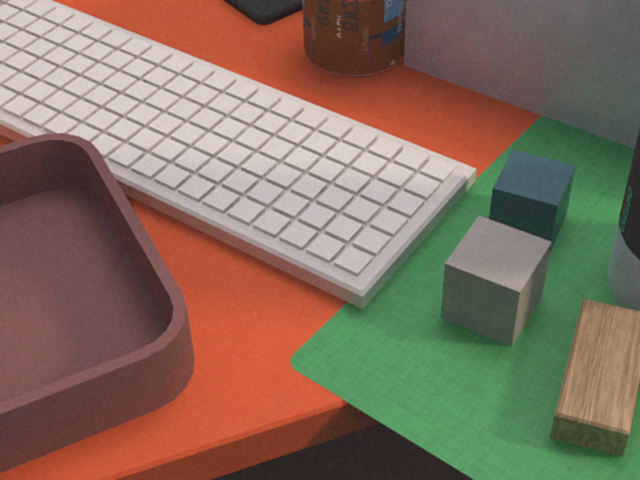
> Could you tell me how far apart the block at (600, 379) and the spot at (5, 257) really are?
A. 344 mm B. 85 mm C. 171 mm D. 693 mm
A.
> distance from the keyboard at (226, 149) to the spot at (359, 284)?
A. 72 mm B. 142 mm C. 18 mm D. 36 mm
B.
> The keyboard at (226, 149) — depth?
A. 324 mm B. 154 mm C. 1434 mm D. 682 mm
D.
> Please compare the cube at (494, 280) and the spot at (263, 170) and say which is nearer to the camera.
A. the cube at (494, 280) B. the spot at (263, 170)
A.
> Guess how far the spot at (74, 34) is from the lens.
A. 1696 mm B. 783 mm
B.
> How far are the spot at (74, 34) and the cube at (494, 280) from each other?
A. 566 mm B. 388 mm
B.
